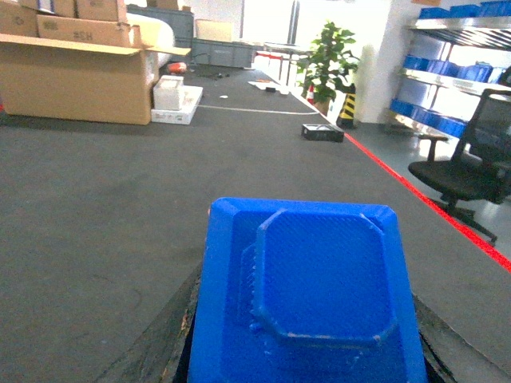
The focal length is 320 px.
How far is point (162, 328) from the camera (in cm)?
6.7
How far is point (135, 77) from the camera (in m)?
1.055
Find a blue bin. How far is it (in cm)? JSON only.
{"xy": [306, 301], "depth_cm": 6.4}
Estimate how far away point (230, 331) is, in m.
0.063
